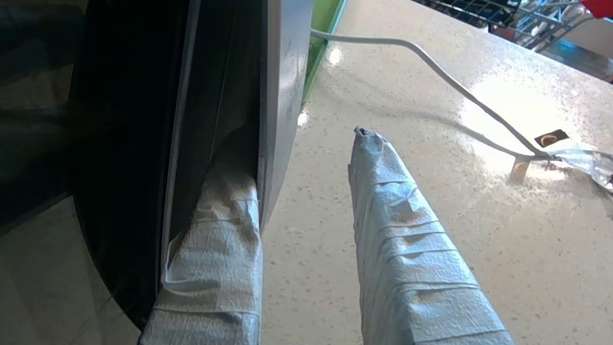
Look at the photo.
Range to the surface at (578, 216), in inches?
about 17.4 inches
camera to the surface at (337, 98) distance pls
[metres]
about 0.425 metres
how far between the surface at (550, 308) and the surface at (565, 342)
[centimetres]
about 2.7 centimetres
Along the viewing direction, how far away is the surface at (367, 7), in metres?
about 0.563 metres
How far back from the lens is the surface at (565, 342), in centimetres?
about 34.1 centimetres
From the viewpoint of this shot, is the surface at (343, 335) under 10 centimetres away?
no
